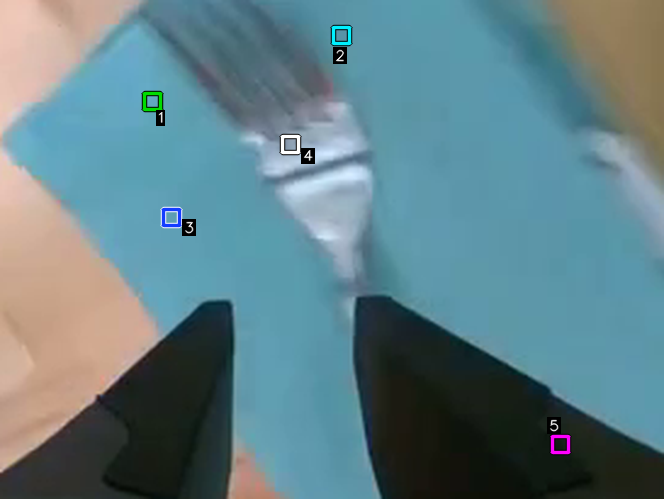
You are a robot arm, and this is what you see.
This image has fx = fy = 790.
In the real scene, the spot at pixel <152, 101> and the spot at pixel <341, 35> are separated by 48 mm, point to point.
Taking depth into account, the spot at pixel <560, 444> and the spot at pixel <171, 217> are 141 mm apart.
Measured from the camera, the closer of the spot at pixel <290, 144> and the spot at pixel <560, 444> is the spot at pixel <560, 444>.
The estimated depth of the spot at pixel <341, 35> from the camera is 170 mm.
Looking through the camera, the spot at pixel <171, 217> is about 195 mm away.
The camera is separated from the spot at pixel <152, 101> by 184 mm.
